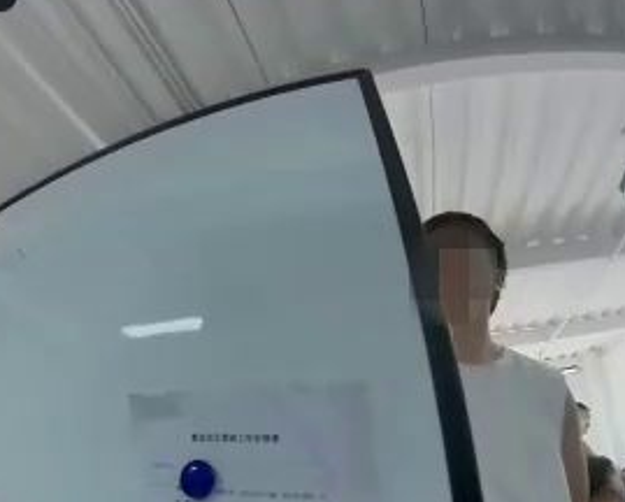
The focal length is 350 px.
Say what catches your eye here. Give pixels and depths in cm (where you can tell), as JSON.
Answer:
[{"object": "person", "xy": [505, 412]}, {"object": "sheet", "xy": [240, 465], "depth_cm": 21.2}]

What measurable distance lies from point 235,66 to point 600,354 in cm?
494.8

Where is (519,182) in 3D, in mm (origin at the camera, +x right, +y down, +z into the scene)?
(1348, -519, 2246)

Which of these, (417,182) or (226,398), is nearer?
(226,398)

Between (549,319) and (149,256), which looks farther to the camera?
(549,319)

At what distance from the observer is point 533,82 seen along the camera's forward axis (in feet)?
5.616

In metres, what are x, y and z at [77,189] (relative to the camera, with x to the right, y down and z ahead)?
(-0.363, -0.117, 0.517)

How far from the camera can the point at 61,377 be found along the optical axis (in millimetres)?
299

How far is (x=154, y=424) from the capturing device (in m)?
0.246

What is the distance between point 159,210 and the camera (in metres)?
0.415

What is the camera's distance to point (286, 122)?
0.464 m

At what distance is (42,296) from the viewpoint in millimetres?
386

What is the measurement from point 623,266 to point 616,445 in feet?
7.452

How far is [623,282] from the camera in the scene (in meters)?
2.844

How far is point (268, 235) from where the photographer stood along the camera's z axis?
34.5 centimetres

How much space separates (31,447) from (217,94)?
69.65 inches

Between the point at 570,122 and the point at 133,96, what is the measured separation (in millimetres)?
2315

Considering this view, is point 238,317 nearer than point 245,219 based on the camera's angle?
Yes
